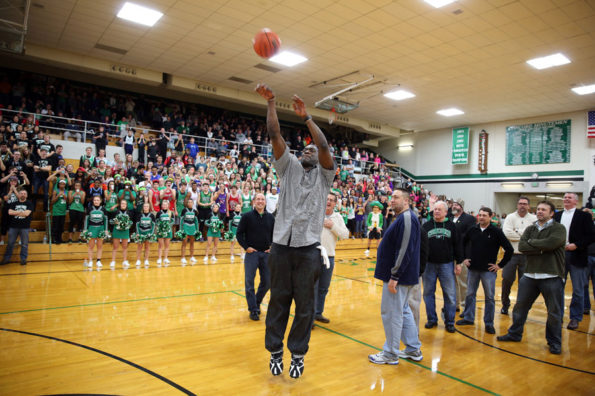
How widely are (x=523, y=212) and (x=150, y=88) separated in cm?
1648

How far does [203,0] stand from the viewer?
934 centimetres

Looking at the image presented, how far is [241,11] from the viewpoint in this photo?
9.83 meters

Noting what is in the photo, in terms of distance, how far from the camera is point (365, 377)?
3.54m

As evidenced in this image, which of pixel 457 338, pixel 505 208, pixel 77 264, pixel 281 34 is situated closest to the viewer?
pixel 457 338

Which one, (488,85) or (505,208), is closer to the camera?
(488,85)

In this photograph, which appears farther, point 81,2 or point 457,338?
point 81,2

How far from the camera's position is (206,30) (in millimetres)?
11070

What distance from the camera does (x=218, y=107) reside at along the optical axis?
19.7 metres

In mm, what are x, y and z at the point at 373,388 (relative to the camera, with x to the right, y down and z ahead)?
(659, 1660, 3314)

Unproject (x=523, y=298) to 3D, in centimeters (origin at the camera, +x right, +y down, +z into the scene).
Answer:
(278, 124, 470)

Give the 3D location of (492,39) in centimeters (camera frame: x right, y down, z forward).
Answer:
(551, -446, 1073)

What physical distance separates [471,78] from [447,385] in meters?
13.0

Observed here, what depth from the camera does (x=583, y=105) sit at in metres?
16.6

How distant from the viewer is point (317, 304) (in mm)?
5172

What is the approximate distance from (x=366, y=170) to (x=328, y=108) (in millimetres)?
6679

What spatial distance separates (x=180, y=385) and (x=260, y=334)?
5.00 feet

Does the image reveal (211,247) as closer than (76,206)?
No

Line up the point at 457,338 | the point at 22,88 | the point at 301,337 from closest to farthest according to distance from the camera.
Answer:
1. the point at 301,337
2. the point at 457,338
3. the point at 22,88

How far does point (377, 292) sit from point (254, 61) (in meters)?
9.38

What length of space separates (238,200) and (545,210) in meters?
7.88

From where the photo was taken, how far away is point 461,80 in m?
14.1

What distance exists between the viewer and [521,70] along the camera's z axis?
12.8 metres
